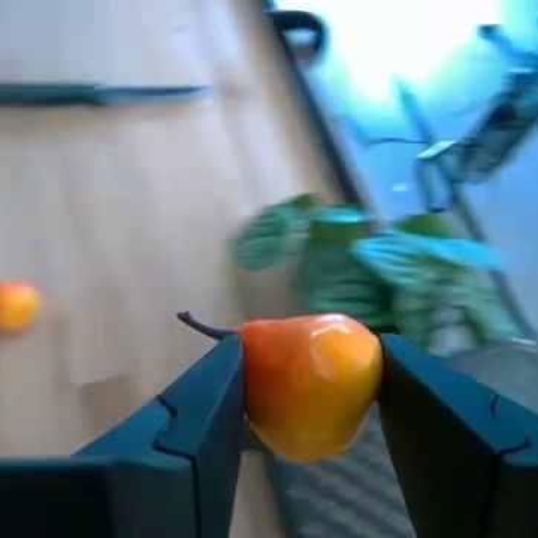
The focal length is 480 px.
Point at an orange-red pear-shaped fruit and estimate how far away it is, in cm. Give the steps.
Pixel: (307, 383)
Opposite edges: (279, 454), (280, 318)
Size in the image = √((280 - 279)² + (454 - 318)²) = 136 px
Actual size ≈ 2.7 cm
Distance = focal length · actual size / size in the image = 480 · 2.7 / 136 = 9.5 cm
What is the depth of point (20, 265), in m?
0.34
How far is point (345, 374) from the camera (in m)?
0.09
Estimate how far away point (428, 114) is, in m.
2.16
